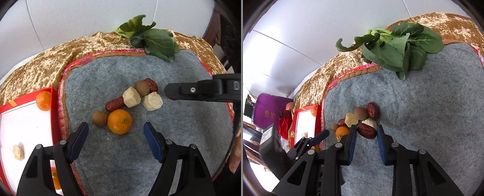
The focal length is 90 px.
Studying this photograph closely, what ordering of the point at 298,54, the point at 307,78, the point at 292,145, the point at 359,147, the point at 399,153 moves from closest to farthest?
the point at 399,153, the point at 359,147, the point at 298,54, the point at 292,145, the point at 307,78

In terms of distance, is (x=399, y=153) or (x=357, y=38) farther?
(x=357, y=38)

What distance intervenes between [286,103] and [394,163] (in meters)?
0.750

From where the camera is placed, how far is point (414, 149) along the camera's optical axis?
10.9 centimetres

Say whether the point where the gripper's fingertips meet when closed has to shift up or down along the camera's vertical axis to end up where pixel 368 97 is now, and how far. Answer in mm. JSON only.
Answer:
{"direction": "up", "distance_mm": 47}

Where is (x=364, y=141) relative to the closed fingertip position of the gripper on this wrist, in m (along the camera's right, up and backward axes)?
(-0.003, -0.035, -0.037)

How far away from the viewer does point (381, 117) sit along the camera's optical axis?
0.155m

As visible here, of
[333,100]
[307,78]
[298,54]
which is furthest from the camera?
[307,78]

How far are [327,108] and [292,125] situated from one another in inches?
12.06

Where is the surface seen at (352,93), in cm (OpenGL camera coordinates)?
(-2.8, 2.1, -19.6)

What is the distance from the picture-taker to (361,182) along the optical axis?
0.133m

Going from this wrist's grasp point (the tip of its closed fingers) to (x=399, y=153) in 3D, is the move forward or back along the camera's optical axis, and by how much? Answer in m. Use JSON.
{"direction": "back", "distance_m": 0.065}

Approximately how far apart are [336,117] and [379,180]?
170 mm

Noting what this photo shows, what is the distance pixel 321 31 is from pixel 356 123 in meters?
0.290

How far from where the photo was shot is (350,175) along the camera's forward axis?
0.152 metres

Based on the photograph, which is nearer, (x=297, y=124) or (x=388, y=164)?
(x=388, y=164)

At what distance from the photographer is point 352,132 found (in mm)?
100

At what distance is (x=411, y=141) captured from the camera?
11.7 centimetres

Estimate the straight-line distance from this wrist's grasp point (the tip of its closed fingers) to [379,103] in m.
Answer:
0.054

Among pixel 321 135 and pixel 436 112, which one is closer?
pixel 436 112

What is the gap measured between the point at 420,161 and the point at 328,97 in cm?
23.6

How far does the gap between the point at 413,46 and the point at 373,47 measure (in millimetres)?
71

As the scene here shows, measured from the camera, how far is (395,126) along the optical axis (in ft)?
0.457

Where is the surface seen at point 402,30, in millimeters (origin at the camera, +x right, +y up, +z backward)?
(63, 127, -115)

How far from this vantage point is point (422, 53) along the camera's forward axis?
0.366 feet

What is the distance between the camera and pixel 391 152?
0.236 ft

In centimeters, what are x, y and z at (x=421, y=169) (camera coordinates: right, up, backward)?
(4.1, -4.9, -4.7)
